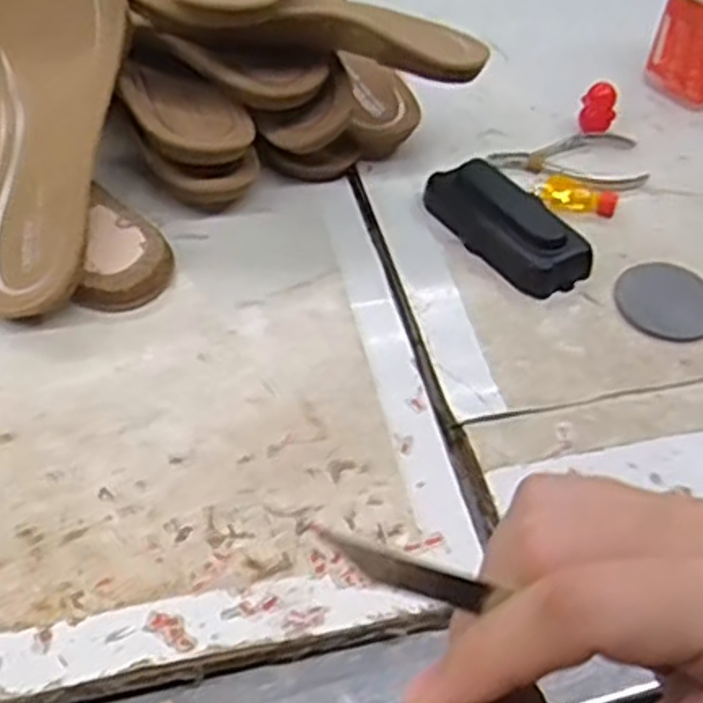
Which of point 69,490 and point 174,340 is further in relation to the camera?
point 174,340

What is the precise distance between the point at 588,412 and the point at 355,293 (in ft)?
0.470

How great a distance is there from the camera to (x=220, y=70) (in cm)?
52.8

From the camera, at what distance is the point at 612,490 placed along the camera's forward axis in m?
0.202

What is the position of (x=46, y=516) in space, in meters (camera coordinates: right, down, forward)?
(-0.129, 0.071, 0.402)

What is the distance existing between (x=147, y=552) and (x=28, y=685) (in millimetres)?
67

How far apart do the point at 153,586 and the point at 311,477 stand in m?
0.084

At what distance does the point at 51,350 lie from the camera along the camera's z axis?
0.466 metres

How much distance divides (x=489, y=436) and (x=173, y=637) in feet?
0.557

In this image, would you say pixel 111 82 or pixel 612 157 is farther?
pixel 612 157

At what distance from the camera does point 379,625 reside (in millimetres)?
376

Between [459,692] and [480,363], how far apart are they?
302mm

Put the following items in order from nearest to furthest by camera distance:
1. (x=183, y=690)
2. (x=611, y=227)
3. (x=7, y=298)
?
1. (x=183, y=690)
2. (x=7, y=298)
3. (x=611, y=227)

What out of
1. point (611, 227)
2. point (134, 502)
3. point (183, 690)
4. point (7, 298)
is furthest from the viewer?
point (611, 227)

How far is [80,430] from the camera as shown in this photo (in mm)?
432

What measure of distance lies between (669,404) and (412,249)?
17.1cm

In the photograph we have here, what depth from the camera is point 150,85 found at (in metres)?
0.549

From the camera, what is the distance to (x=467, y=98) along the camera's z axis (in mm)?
645

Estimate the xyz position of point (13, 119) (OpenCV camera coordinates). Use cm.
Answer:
(-17.7, -12.2, 50.5)

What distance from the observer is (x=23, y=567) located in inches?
15.14

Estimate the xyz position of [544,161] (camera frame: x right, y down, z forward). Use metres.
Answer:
(0.124, -0.122, 0.582)

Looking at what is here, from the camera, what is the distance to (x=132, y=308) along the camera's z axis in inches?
19.30

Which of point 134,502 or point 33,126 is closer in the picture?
point 134,502
